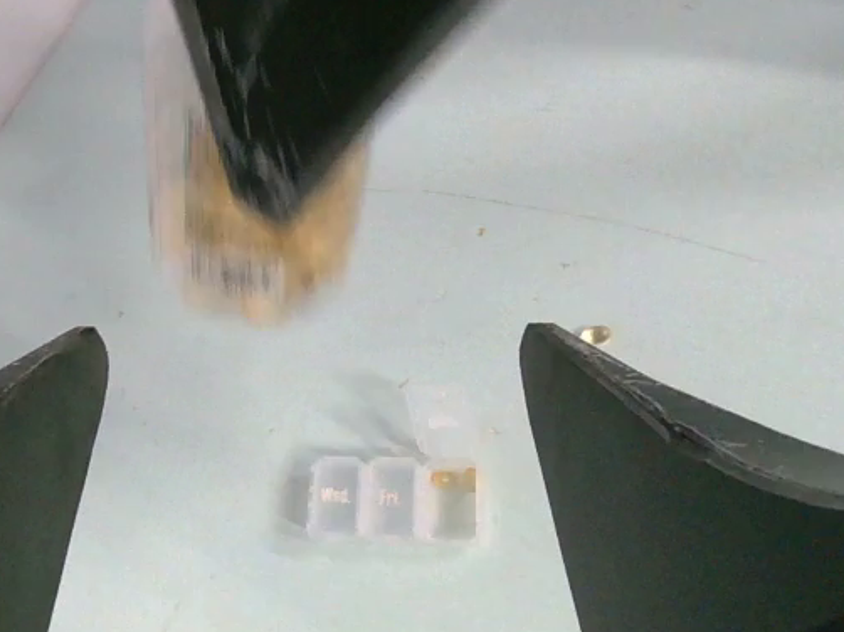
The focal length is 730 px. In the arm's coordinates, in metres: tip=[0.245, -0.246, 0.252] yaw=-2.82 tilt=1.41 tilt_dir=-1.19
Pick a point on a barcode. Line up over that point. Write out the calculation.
Barcode: at (247, 276)
Going straight down, the gripper lands at: (520, 528)
Error right in the picture ≈ -0.016 m
Error up in the picture ≈ 0.020 m
Picture right, in the arm's axes = (cos(yaw), sin(yaw)) = (cos(-2.82), sin(-2.82)) = (-0.949, -0.316)
Picture up, in the arm's axes = (-sin(yaw), cos(yaw)) = (0.316, -0.949)
Move = error right * picture right + error up * picture up = -0.016 * (-0.949, -0.316) + 0.020 * (0.316, -0.949) = (0.022, -0.014) m
Target = tip + move = (0.245, -0.246) + (0.022, -0.014) = (0.267, -0.260) m
Distance to move = sqrt(0.022^2 + (-0.014)^2) = 0.026 m
Already lined up (within 0.02 m)? 0.026 >= 0.02, so no
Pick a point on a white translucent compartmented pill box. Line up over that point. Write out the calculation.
White translucent compartmented pill box: at (380, 498)
Going straight down, the gripper lands at: (520, 528)
Error right in the picture ≈ -0.068 m
Error up in the picture ≈ 0.021 m
Picture right, in the arm's axes = (cos(yaw), sin(yaw)) = (cos(-2.82), sin(-2.82)) = (-0.949, -0.316)
Picture up, in the arm's axes = (-sin(yaw), cos(yaw)) = (0.316, -0.949)
Move = error right * picture right + error up * picture up = -0.068 * (-0.949, -0.316) + 0.021 * (0.316, -0.949) = (0.071, 0.002) m
Target = tip + move = (0.245, -0.246) + (0.071, 0.002) = (0.316, -0.244) m
Distance to move = sqrt(0.071^2 + 0.002^2) = 0.071 m
Already lined up (within 0.02 m)? 0.071 >= 0.02, so no
